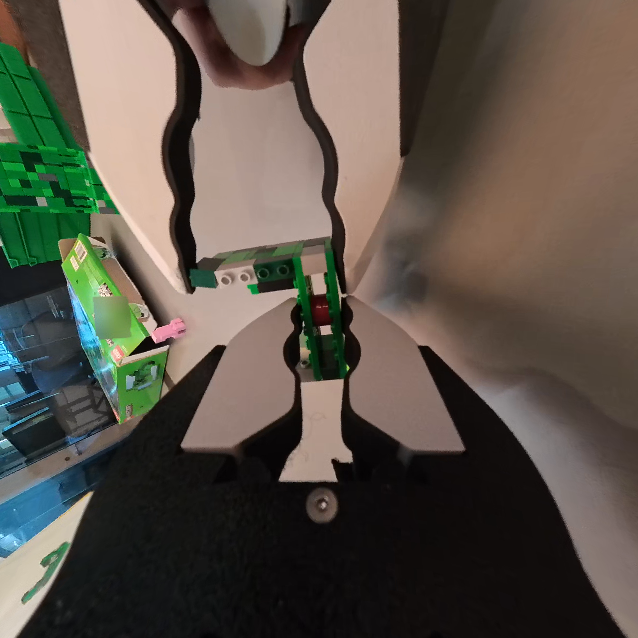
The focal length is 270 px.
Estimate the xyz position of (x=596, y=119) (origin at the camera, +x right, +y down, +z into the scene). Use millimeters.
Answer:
(96, -69, 92)

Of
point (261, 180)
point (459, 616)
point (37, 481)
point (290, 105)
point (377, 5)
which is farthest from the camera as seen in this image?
point (37, 481)

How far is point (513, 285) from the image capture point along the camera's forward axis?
0.121m

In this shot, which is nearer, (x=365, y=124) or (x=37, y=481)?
(x=365, y=124)

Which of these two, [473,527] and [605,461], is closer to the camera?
[473,527]

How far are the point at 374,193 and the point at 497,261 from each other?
0.071 m

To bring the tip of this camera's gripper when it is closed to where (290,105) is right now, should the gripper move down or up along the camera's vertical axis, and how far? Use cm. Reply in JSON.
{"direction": "up", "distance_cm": 12.5}

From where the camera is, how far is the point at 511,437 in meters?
0.065

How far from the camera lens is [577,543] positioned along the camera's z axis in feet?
0.439

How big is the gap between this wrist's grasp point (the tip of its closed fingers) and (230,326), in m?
0.186

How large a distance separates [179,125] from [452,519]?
121mm

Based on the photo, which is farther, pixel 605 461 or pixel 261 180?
pixel 261 180

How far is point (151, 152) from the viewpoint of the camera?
82 millimetres

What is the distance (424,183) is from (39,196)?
412mm

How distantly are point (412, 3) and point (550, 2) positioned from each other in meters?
0.066

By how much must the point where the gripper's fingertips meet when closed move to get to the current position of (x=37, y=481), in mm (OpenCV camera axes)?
(-2929, 1700, 2639)

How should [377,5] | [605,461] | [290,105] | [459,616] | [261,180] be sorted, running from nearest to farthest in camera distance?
[459,616] < [377,5] < [605,461] < [290,105] < [261,180]

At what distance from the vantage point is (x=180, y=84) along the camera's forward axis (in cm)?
7.4

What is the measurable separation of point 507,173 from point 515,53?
41 millimetres

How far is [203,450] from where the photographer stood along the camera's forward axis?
0.062 meters

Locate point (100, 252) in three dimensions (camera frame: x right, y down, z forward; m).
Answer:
(-0.354, -0.107, 0.434)

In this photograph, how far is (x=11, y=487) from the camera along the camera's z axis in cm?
269.1

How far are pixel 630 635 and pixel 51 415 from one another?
4.999m

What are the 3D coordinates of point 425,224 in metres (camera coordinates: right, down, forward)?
(0.055, -0.049, 0.138)

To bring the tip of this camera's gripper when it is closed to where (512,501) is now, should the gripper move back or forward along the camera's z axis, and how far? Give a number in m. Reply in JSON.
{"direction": "back", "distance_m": 0.090}

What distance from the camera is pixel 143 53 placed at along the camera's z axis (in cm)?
7.0

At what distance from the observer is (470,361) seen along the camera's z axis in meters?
0.143
